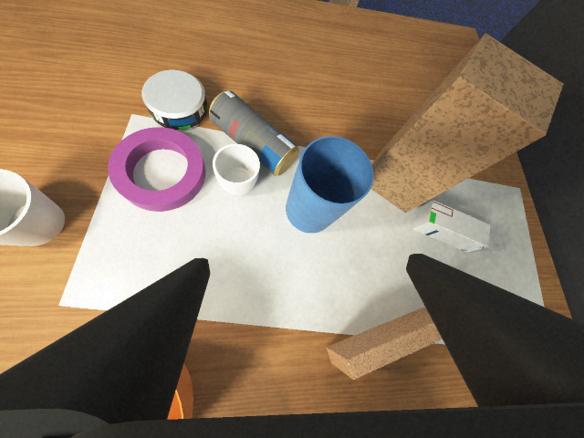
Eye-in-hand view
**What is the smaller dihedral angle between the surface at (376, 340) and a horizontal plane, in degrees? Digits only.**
90

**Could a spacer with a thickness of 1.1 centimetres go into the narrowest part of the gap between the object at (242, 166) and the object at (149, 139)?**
Yes

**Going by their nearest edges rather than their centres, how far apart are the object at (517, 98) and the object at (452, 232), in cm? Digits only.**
1.2

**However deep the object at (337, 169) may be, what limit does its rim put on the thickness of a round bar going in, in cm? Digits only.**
7.5

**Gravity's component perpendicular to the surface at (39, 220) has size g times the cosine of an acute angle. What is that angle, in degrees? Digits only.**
82

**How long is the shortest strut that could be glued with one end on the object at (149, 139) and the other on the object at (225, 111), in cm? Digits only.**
4.2

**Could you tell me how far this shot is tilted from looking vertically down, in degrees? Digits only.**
20

